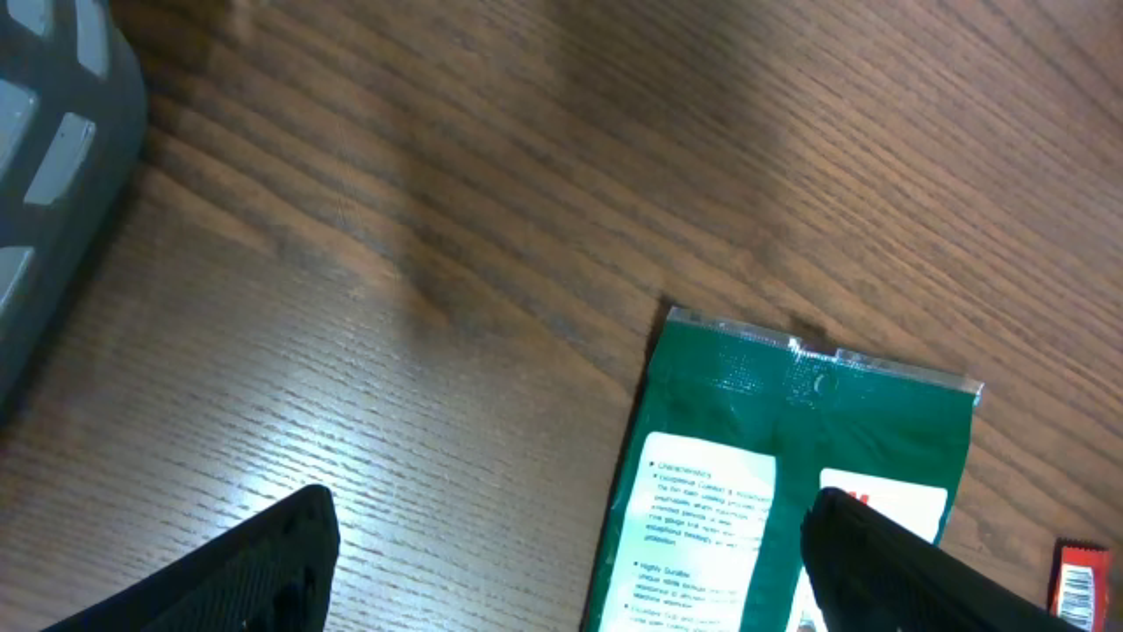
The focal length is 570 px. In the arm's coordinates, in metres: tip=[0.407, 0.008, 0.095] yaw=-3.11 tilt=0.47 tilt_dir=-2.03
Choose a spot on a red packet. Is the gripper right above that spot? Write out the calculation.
Red packet: at (1078, 596)
Where the gripper would land: (492, 400)
Gap right in the image: about 0.265 m
Gap up in the image: about -0.098 m
Image right, in the arm's axes = (cos(yaw), sin(yaw)) = (cos(-3.11), sin(-3.11)) = (-1.000, -0.032)
Image up, in the arm's axes = (-sin(yaw), cos(yaw)) = (0.032, -1.000)
Move = gap right * image right + gap up * image up = 0.265 * (-1.000, -0.032) + (-0.098) * (0.032, -1.000) = (-0.268, 0.090) m
Target = tip + move = (0.407, 0.008) + (-0.268, 0.090) = (0.139, 0.098) m
Distance to move = sqrt((-0.268)^2 + 0.090^2) = 0.283 m
Lined up (within 0.02 m)? 0.283 >= 0.02, so no
